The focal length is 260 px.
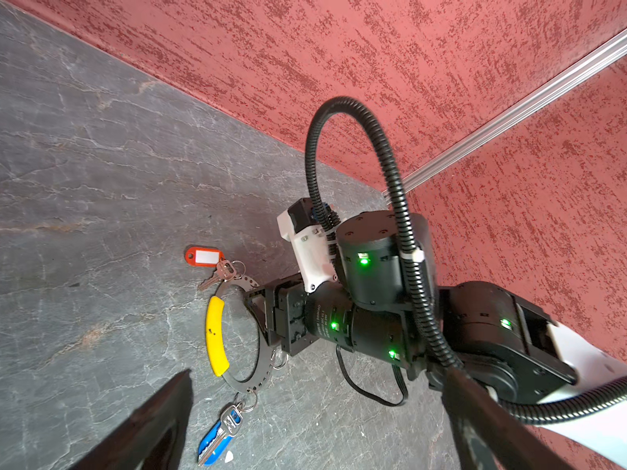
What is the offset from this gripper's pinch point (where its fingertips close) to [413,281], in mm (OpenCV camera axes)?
(66, -22, 81)

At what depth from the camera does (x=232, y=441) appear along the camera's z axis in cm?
27.7

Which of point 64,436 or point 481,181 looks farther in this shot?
point 481,181

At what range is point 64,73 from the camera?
31.4cm

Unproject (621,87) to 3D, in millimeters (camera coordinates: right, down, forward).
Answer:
(682, -304, 569)

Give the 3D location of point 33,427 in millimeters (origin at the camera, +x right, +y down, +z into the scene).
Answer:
(-201, 129, 194)

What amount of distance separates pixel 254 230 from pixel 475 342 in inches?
12.66

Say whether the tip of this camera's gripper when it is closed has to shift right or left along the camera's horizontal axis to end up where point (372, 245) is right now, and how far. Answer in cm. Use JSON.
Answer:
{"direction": "right", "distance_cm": 4.1}

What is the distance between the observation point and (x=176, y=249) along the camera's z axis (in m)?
0.32

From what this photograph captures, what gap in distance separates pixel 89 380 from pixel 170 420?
0.21m

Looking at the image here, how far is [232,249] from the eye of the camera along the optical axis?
0.37 m

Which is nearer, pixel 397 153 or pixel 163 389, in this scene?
pixel 163 389

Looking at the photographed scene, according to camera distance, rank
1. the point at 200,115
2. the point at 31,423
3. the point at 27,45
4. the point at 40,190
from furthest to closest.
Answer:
the point at 200,115 > the point at 27,45 > the point at 40,190 > the point at 31,423

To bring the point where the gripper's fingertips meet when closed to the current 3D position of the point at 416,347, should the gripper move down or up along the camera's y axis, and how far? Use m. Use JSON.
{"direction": "down", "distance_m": 0.030}

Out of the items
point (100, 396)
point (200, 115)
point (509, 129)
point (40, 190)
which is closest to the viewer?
point (100, 396)

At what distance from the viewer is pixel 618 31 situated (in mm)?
552

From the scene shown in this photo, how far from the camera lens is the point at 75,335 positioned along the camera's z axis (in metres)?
0.23

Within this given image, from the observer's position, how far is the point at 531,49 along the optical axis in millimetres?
536

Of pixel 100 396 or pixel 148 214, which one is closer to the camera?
pixel 100 396

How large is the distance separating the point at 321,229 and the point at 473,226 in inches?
25.50

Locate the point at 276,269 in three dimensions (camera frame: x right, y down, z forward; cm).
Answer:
(-5.7, 5.1, 41.6)

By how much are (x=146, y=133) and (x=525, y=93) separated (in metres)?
0.84

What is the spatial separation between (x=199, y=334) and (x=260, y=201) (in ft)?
0.73

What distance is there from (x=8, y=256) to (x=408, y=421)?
58.6cm

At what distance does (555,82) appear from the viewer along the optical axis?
628 mm

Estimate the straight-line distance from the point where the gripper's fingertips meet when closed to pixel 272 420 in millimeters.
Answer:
273

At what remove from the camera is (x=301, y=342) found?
277 millimetres
